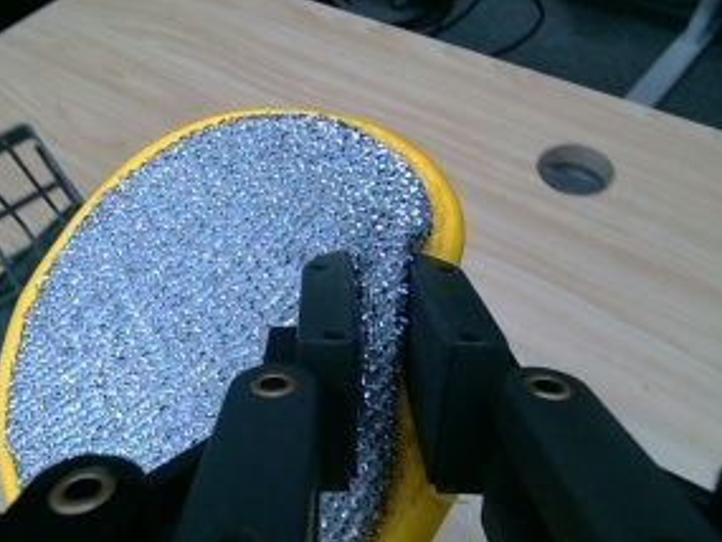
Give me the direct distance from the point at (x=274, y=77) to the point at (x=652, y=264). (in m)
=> 0.315
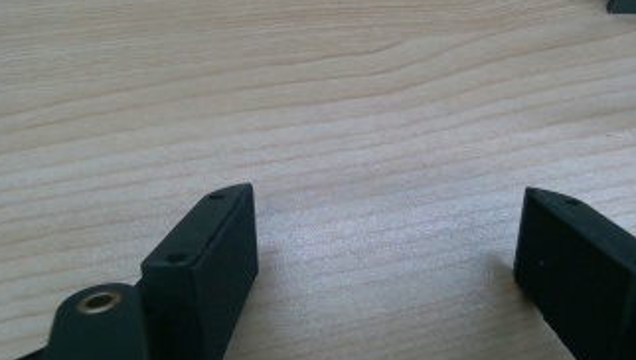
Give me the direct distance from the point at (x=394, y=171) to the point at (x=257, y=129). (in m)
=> 0.042
